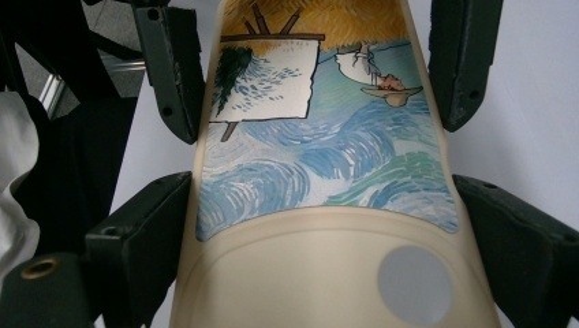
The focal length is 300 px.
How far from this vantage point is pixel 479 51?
0.082 metres

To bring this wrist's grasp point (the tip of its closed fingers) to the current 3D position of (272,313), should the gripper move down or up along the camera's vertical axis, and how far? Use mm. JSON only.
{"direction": "down", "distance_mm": 26}

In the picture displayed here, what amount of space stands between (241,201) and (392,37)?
7.1cm

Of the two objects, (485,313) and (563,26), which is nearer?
(485,313)

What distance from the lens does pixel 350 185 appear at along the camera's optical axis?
0.076 m

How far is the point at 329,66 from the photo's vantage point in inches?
3.63

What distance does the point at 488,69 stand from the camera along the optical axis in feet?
0.279

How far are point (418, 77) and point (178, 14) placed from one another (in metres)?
0.074

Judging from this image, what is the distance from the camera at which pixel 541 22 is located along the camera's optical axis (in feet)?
0.816

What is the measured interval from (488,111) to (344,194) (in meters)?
0.196

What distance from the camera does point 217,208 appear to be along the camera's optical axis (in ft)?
0.250

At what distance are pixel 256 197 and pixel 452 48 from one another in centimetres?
7.0

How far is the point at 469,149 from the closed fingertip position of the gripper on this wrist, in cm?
14.6

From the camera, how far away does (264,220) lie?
0.073m

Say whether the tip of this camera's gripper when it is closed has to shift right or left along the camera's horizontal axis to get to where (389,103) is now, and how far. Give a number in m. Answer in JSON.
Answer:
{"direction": "right", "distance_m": 0.020}

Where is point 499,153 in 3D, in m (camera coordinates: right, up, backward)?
(0.142, 0.007, -0.199)

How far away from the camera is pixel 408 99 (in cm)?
8.6

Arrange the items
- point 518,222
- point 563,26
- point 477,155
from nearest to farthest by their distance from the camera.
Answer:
point 518,222, point 477,155, point 563,26

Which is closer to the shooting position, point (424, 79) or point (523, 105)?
point (424, 79)

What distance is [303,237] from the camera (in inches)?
2.80

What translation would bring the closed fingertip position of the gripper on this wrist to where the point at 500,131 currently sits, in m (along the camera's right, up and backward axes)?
(0.139, 0.029, -0.093)

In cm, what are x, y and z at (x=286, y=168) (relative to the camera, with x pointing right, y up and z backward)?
(-0.1, -0.1, -7.9)

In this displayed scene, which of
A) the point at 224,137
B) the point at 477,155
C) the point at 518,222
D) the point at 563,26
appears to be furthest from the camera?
the point at 563,26

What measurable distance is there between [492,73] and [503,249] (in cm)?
21.7

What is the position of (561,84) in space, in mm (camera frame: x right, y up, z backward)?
(203, 59, -220)

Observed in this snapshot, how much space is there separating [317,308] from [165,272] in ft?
0.118

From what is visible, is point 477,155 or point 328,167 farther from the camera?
point 477,155
